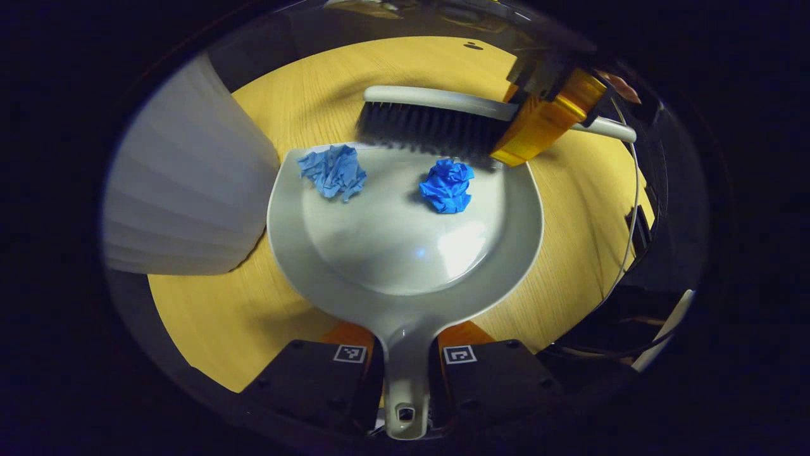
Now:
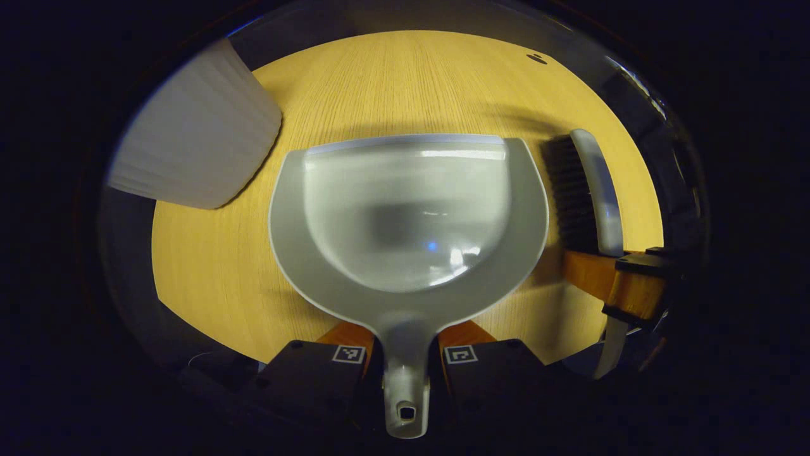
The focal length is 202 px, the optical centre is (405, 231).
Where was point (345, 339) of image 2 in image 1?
on the gripper
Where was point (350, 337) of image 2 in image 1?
on the gripper
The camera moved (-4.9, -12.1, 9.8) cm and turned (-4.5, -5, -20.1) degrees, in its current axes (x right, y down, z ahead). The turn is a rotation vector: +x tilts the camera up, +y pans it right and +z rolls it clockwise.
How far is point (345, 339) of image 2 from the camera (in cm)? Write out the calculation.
In image 1: it moves with the camera, so can't triangulate
Estimated depth ~ 9.0 cm
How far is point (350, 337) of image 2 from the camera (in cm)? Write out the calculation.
In image 1: it moves with the camera, so can't triangulate
Estimated depth ~ 9.2 cm
